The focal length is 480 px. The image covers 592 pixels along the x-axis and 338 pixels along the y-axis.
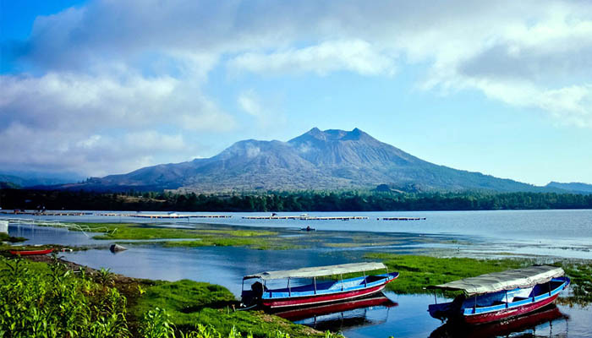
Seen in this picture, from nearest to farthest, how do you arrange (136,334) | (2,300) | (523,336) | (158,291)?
(2,300) → (136,334) → (523,336) → (158,291)

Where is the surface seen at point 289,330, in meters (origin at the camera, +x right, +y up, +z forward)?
(-0.33, -8.33, 24.45)

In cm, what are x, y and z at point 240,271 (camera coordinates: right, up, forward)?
(-525, -973, 4503)

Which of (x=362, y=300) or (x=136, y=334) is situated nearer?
(x=136, y=334)

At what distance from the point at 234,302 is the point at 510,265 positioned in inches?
1214

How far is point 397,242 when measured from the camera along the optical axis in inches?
3123

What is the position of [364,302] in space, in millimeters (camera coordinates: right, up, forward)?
(4796, -9269, 33094)

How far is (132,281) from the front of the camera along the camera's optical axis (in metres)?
35.8

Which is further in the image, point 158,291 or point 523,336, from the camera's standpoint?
point 158,291

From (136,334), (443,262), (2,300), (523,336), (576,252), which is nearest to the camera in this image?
(2,300)

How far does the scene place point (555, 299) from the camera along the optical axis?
32250mm

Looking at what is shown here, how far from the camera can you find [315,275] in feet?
105

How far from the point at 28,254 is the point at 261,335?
1492 inches

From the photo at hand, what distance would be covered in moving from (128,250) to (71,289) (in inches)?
1826

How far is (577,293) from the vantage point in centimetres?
3481

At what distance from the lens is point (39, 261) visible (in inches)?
1764

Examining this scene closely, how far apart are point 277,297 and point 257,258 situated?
1039 inches

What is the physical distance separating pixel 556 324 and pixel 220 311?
19.7m

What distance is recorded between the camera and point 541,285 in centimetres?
3362

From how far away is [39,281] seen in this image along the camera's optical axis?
20922 millimetres

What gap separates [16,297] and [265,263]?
3504 cm

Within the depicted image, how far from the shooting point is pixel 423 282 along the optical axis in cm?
3859

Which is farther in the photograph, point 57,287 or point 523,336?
point 523,336
